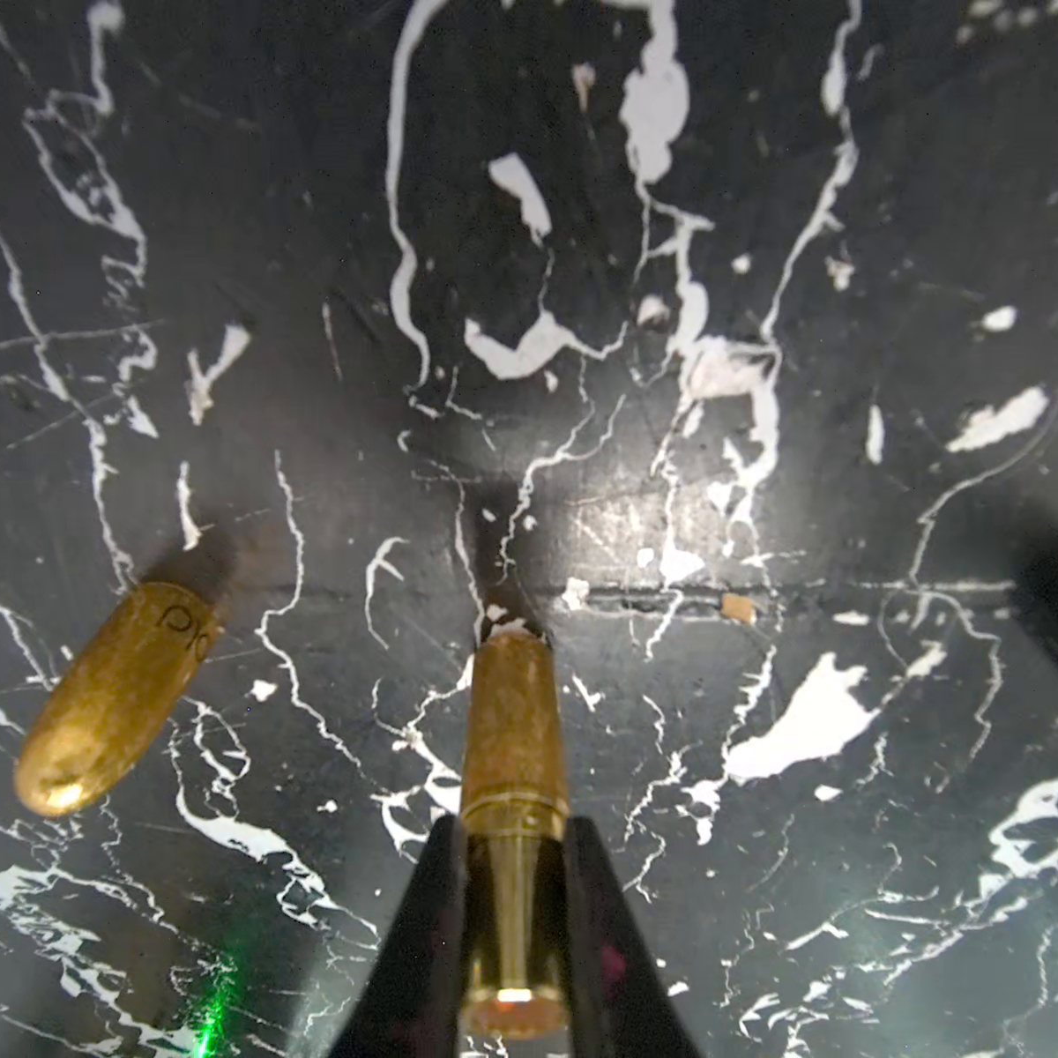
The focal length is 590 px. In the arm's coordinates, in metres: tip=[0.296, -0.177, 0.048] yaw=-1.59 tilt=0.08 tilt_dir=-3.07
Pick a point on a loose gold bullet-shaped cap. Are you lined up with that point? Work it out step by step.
Loose gold bullet-shaped cap: pixel (118, 696)
Where the gripper would land: (526, 851)
Offset right in the picture ≈ -0.068 m
Offset up in the picture ≈ 0.017 m
Picture right, in the arm's axes = (cos(yaw), sin(yaw)) = (cos(-1.59), sin(-1.59)) = (-0.019, -1.000)
Picture up, in the arm's axes = (-sin(yaw), cos(yaw)) = (1.000, -0.019)
Move = offset right × picture right + offset up × picture up = -0.068 × (-0.019, -1.000) + 0.017 × (1.000, -0.019) = (0.018, 0.068) m
New position = tip + move = (0.296, -0.177) + (0.018, 0.068) = (0.314, -0.109) m
Length of the move = √(0.018² + 0.068²) = 0.070 m
Lined up (within 0.02 m)? 0.070 ≥ 0.02, so no
